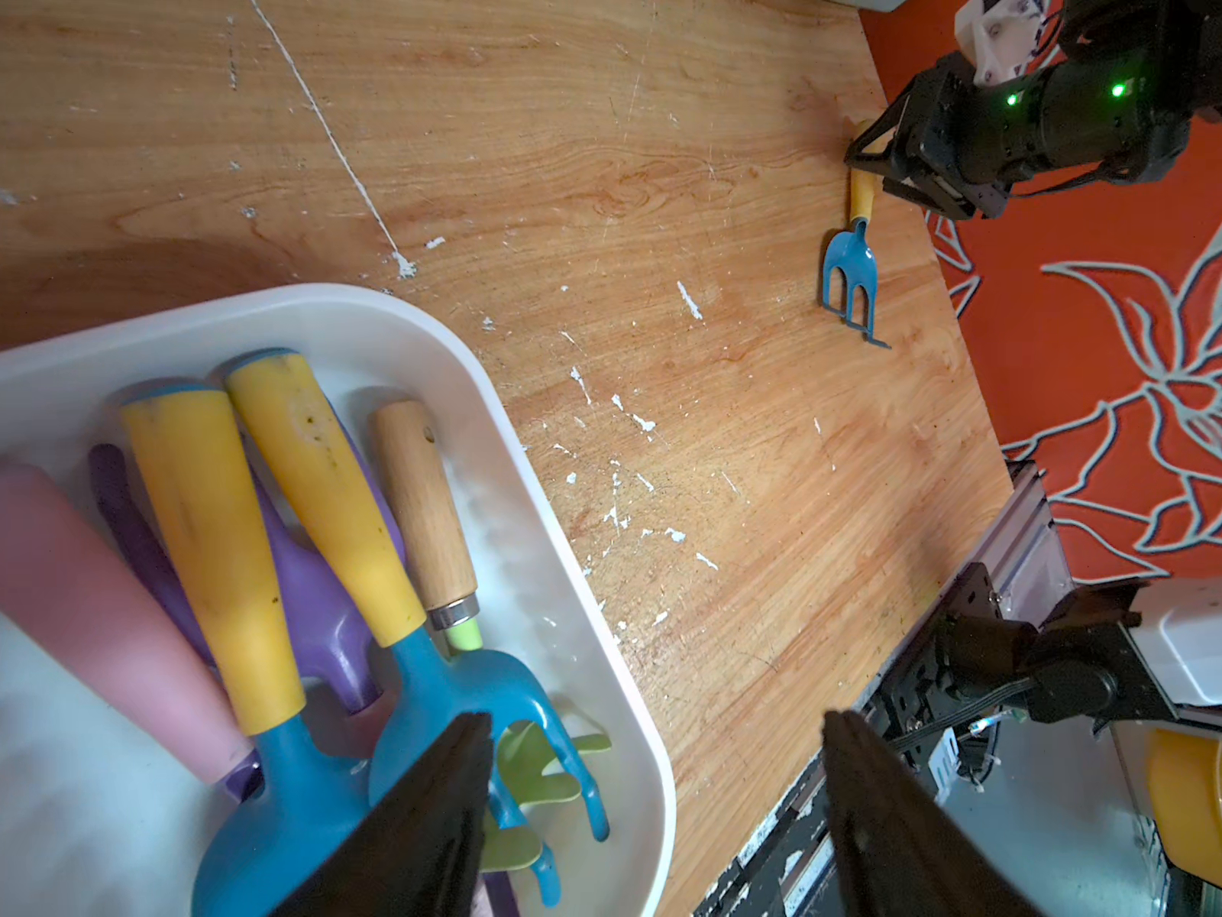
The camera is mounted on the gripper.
What's the real length of the yellow handle at (182, 425), longest dimension?
=> 9.9 centimeters
